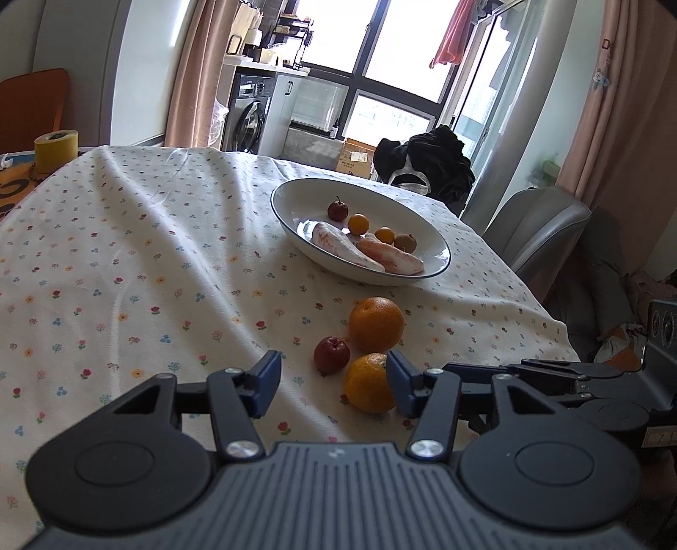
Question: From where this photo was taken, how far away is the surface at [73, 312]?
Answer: Roughly 0.165 meters.

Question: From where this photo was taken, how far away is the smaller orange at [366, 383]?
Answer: Roughly 0.174 meters.

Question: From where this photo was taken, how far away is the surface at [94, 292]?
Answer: Roughly 0.185 meters.

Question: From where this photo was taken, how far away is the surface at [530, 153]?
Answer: Roughly 1.090 meters.

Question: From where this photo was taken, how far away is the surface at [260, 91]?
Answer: Roughly 1.606 meters.

